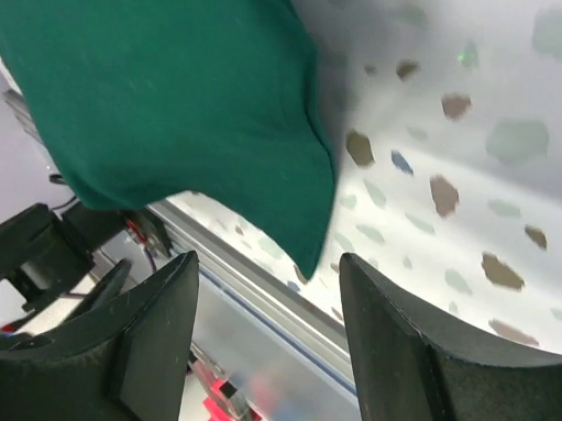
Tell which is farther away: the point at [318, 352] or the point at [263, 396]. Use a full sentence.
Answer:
Between the point at [318, 352] and the point at [263, 396], the one lying at greater depth is the point at [263, 396].
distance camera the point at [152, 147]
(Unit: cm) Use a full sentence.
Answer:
Seen from the camera, the point at [152, 147] lies at a depth of 22.0 centimetres.
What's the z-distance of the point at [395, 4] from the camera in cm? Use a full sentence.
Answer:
The depth of the point at [395, 4] is 13.6 centimetres.
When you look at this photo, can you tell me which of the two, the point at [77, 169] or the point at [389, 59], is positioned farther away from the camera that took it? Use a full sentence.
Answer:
Comparing how far the point at [77, 169] and the point at [389, 59] are from the camera, the farther is the point at [77, 169].
